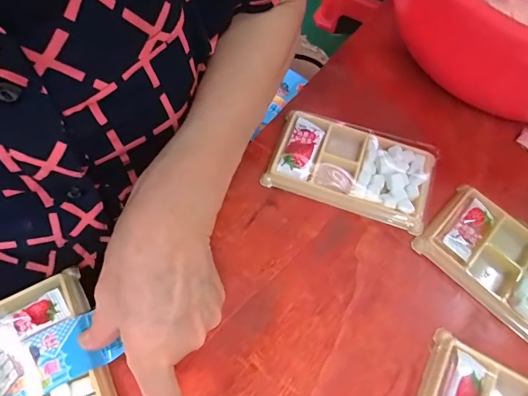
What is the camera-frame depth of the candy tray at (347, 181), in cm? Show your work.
Edge pixels: (277, 145), (428, 193)
Physical size parallel to the image plane ≈ 13.5 cm
Size in the image = √((428 − 277)² + (193 − 145)²) = 158 px
Focal length ≈ 380 px
Distance from the camera = focal length × physical size / size in the image = 380 × 13.5 / 158 = 32.5 cm
